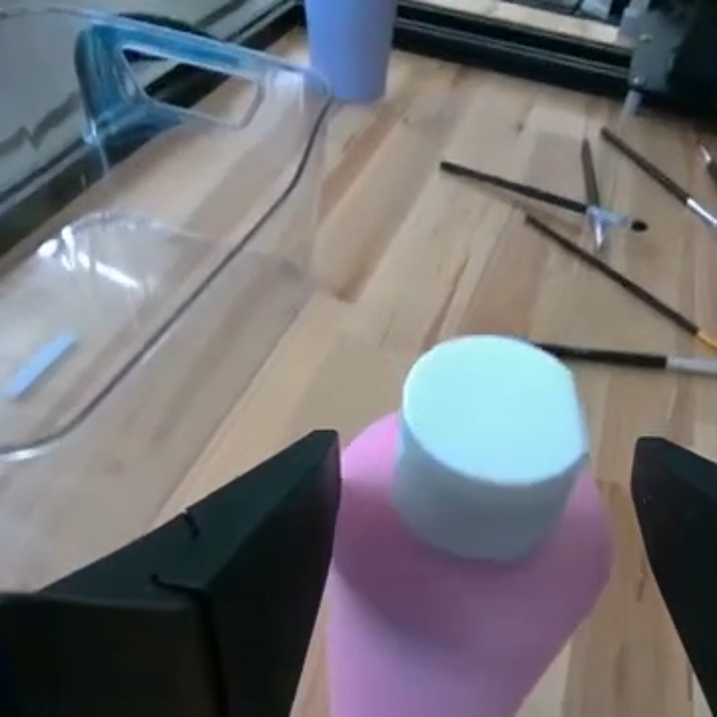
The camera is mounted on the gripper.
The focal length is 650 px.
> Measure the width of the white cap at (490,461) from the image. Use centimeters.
2.5 cm
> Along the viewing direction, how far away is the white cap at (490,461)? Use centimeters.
8.4 cm
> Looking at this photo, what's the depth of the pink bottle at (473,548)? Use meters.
0.096 m
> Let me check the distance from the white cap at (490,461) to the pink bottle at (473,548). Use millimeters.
19 mm
